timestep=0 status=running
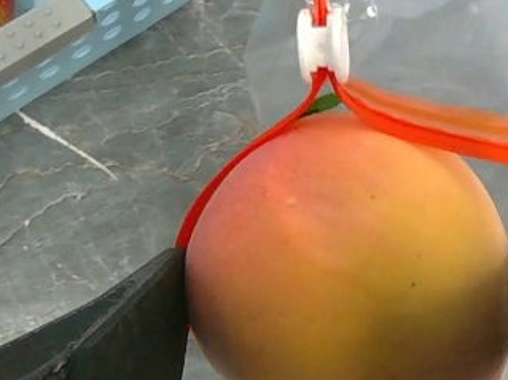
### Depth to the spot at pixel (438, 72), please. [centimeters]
approx. 30.7 centimeters

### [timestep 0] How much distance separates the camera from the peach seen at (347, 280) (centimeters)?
approx. 11.3 centimeters

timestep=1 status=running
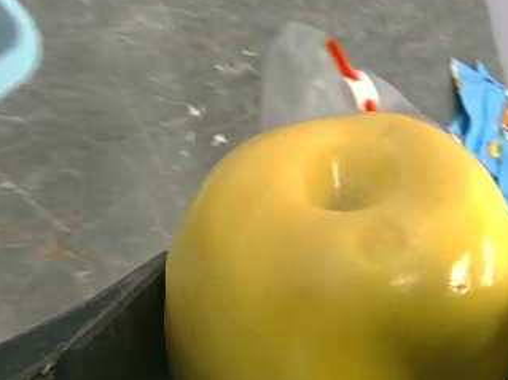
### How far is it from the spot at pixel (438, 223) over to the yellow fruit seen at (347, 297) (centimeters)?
approx. 2.0 centimeters

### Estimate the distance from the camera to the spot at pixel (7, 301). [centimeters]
approx. 31.0 centimeters

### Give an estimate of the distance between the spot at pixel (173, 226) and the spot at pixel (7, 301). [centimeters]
approx. 10.0 centimeters

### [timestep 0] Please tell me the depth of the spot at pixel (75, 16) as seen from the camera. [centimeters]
approx. 20.4 centimeters

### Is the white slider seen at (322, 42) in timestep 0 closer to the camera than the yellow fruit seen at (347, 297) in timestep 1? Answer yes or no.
no

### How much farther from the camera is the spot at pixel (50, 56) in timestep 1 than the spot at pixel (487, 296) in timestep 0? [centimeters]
23.2 centimeters

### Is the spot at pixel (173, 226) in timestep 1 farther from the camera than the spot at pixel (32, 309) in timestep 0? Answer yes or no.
yes

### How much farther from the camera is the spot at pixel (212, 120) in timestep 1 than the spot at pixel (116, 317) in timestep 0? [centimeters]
30.9 centimeters

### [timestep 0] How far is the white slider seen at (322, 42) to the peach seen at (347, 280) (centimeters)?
approx. 4.9 centimeters

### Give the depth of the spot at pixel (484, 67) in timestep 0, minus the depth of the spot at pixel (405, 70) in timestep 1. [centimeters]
-28.4 centimeters

